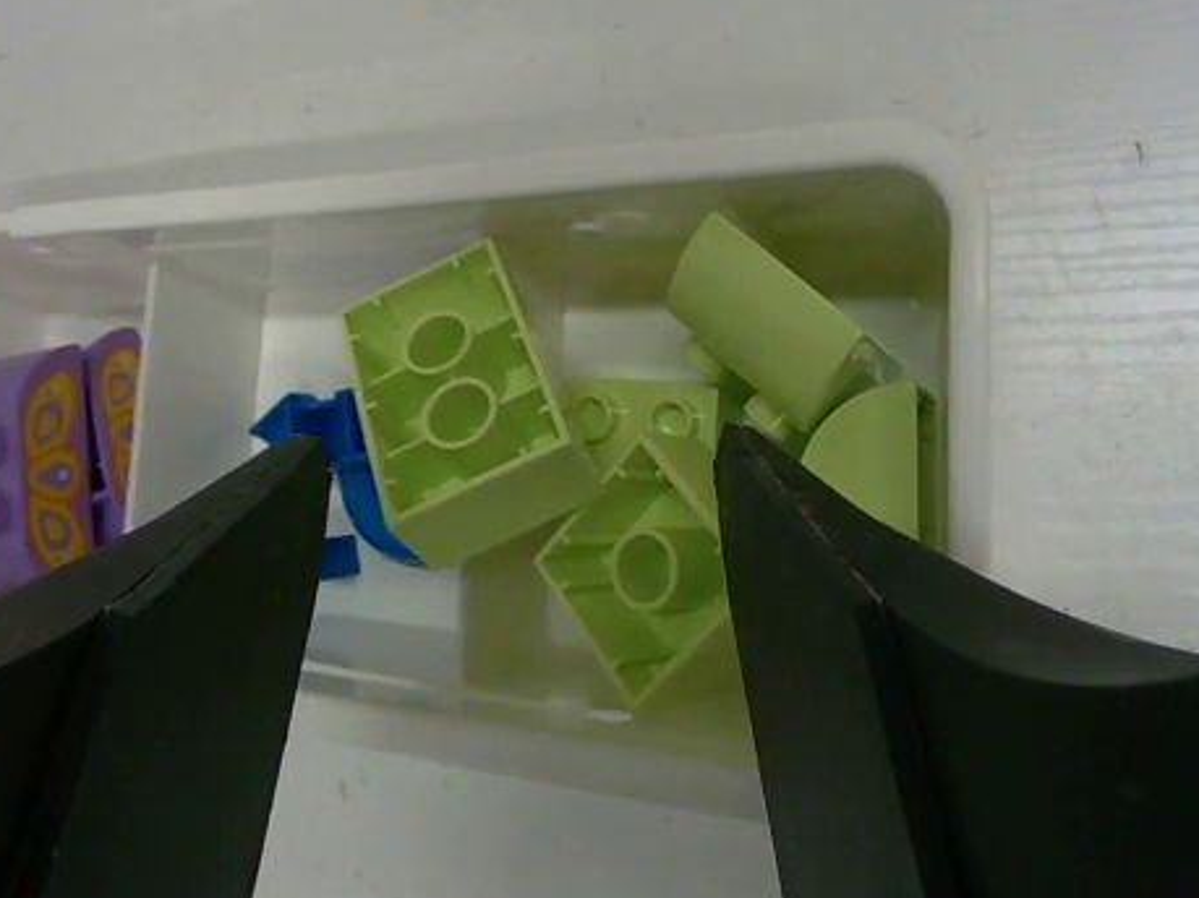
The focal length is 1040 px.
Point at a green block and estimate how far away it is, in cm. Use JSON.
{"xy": [479, 463], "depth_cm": 16.3}
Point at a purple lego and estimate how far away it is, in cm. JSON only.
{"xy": [14, 515], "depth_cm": 23.7}
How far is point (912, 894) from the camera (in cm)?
7.0
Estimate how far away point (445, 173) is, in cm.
17.8
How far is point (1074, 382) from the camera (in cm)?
18.6
